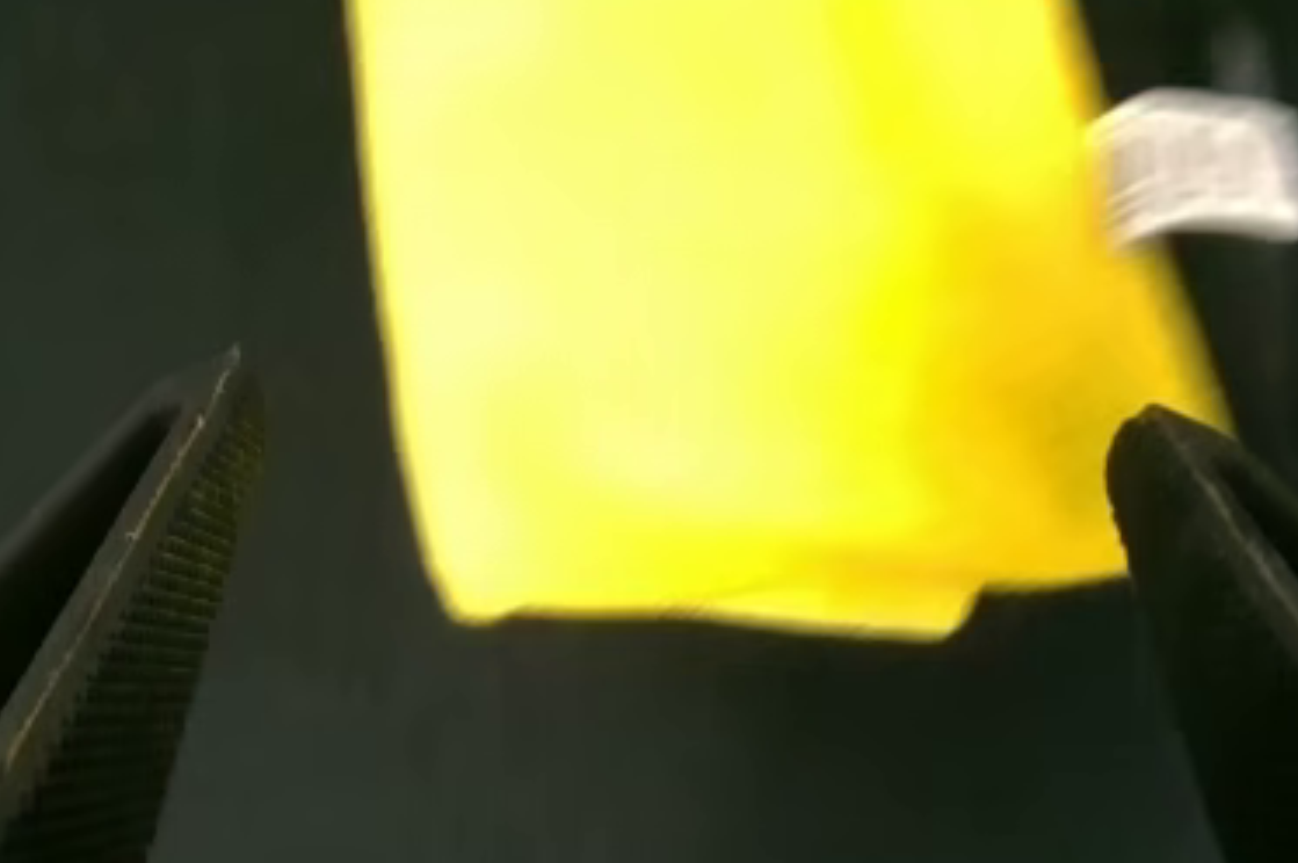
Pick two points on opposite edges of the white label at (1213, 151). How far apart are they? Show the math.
True size ≈ 2.7 cm
Edges: (1212, 91), (1215, 230)
Apparent size = √((1215 - 1212)² + (230 - 91)²) = 139 px
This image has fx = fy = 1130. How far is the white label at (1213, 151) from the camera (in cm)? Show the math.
Distance = focal length × true size / apparent size = 1130 × 2.7 / 139 = 21.9 cm
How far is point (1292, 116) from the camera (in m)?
0.221
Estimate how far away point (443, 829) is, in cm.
27.7
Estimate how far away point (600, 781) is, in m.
0.271
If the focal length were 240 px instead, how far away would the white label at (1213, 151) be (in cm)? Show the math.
Distance = focal length × true size / apparent size = 240 × 2.7 / 139 = 4.7 cm
